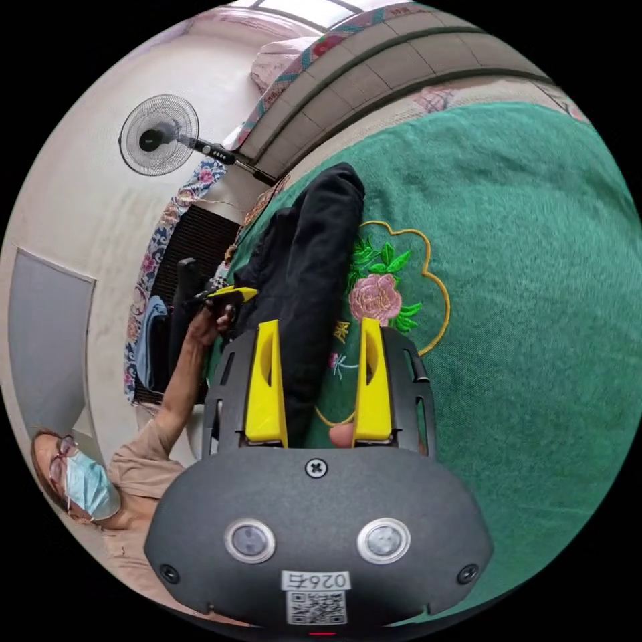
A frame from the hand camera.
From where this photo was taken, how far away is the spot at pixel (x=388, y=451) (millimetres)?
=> 47 millimetres
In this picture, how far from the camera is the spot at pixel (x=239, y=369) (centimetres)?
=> 8.1 centimetres
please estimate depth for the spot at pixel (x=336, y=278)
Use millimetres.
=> 183 millimetres
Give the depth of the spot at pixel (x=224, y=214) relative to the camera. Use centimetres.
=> 113.5 centimetres
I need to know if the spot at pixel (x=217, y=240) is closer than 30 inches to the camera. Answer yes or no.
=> No
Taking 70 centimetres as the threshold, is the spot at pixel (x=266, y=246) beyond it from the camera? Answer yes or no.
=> No
